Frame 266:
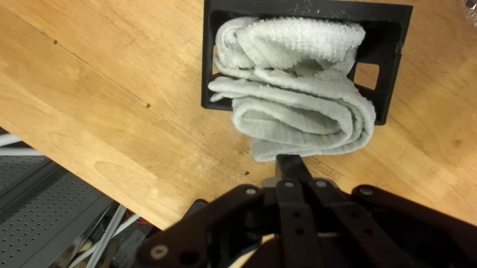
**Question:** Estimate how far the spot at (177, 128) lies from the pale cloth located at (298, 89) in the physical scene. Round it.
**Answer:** 21 cm

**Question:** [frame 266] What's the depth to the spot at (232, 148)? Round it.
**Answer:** 35 cm

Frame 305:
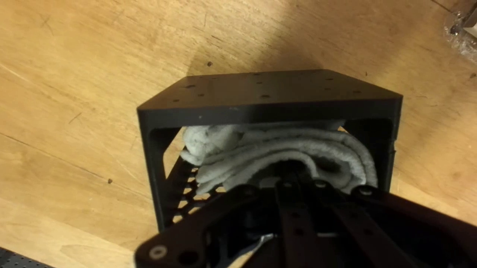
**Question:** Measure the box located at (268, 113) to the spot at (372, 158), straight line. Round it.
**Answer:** 7 cm

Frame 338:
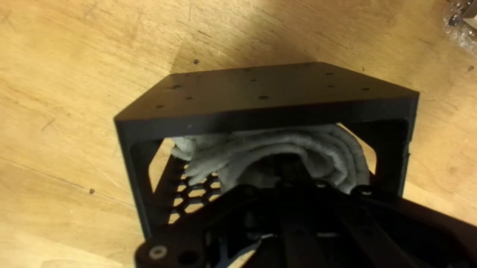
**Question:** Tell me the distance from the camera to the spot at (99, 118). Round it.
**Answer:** 25 cm

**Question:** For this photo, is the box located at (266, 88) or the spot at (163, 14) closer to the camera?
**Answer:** The box located at (266, 88)

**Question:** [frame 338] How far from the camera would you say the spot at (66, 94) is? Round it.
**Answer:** 24 cm

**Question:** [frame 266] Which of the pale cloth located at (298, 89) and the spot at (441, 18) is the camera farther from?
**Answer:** The spot at (441, 18)

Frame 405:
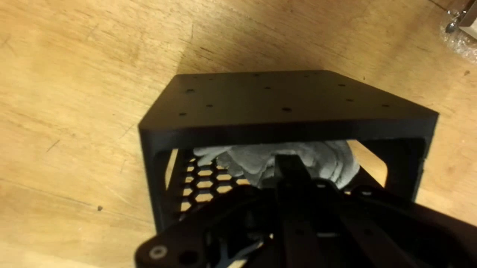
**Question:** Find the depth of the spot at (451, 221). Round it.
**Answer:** 10 cm

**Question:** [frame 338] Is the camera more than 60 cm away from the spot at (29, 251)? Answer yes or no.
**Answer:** No

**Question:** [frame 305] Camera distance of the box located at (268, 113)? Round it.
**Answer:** 14 cm

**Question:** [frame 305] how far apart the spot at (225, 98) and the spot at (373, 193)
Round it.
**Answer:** 9 cm

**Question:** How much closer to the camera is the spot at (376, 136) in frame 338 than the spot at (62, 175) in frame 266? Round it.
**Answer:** 93 cm

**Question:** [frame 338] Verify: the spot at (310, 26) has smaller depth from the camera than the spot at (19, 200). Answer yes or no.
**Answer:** Yes

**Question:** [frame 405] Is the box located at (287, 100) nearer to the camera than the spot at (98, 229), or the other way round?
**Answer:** The box located at (287, 100)

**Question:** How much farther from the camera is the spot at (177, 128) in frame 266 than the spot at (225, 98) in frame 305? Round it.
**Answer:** 20 cm

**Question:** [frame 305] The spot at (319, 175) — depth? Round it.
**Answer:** 16 cm

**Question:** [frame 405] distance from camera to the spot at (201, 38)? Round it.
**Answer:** 23 cm

